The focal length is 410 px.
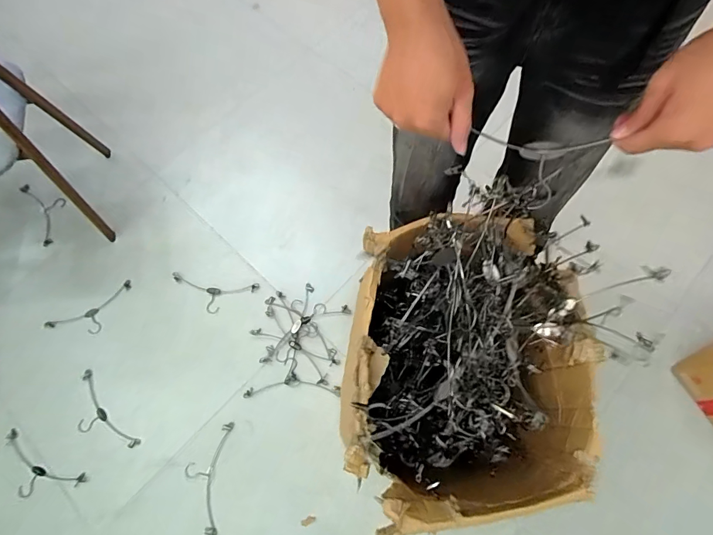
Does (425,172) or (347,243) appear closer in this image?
(425,172)

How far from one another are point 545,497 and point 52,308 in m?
1.363

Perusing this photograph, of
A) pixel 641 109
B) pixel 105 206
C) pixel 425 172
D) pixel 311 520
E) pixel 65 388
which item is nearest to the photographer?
pixel 641 109

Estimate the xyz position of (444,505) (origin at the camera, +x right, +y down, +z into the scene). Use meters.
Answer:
(0.127, 0.345, 0.600)

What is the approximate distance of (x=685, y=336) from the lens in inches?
51.94

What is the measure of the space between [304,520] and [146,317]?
724mm

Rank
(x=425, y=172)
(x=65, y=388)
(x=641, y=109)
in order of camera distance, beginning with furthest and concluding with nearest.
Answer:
(x=65, y=388) → (x=425, y=172) → (x=641, y=109)

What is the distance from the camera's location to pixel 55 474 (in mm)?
1105

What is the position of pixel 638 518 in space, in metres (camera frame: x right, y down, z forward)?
(0.759, 0.678, 1.123)

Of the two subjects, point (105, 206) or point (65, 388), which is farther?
point (105, 206)

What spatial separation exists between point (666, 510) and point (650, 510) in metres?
0.040

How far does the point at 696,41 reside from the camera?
33.8 centimetres

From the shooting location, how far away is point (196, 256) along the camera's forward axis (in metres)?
1.308

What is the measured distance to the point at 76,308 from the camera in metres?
1.239

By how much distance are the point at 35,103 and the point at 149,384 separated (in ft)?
2.721

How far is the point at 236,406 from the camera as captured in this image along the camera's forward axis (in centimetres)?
115.0

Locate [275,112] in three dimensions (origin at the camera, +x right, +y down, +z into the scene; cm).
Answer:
(-30.4, -57.8, 154.3)

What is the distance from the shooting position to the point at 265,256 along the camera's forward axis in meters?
1.303

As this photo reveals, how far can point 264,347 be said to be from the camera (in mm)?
1209

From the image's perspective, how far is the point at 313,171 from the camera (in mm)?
1451

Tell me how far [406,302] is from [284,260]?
2.079ft

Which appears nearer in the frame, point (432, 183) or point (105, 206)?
point (432, 183)

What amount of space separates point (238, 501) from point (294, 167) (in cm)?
104.5
